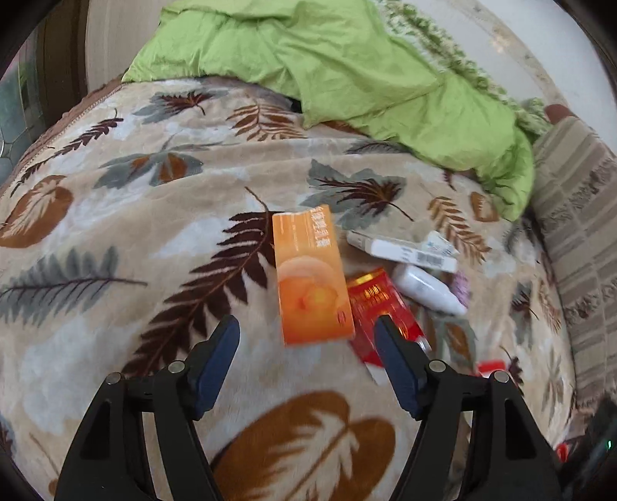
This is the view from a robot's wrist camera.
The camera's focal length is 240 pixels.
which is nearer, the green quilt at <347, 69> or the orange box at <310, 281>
the orange box
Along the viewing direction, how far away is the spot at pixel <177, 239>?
about 176mm
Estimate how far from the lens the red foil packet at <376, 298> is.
about 187mm
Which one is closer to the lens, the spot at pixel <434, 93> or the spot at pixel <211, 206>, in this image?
the spot at pixel <211, 206>
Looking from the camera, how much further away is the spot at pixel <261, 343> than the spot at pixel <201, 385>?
about 87mm
